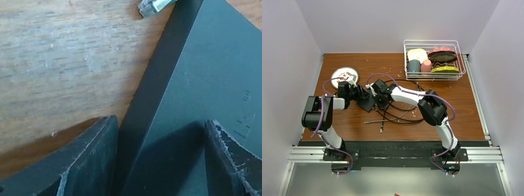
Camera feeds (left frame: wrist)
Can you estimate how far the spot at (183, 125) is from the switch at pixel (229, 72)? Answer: About 3.5 centimetres, straight-line.
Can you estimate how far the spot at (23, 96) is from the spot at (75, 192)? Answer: About 6.6 centimetres, straight-line.
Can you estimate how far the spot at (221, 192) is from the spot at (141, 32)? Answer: About 9.3 centimetres, straight-line.
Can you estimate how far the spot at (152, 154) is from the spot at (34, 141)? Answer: About 4.8 centimetres, straight-line.
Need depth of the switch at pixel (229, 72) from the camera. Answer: It's roughly 15.4 centimetres from the lens.
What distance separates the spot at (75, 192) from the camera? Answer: 8.6 centimetres.
